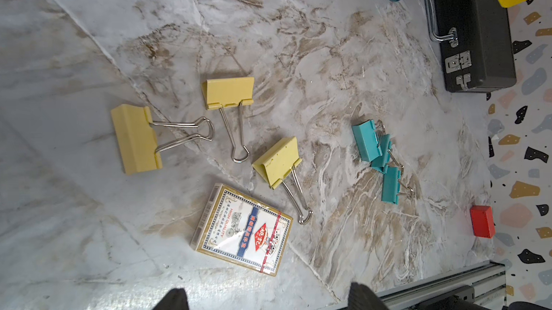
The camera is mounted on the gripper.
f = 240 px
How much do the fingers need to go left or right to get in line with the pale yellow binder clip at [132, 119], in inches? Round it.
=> For the pale yellow binder clip at [132, 119]: 4 inches left.
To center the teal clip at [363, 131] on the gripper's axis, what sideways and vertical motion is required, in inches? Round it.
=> The sideways and vertical offset from the gripper's axis to the teal clip at [363, 131] is 5 inches right and 1 inch down.
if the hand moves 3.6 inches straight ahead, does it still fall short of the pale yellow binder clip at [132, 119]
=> Yes
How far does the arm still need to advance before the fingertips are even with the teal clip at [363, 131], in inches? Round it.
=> 10 inches.
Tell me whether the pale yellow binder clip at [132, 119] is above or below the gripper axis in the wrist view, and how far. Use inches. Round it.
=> That's 1 inch up, gripper frame.
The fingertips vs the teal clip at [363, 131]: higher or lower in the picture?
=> The fingertips are lower in the picture.
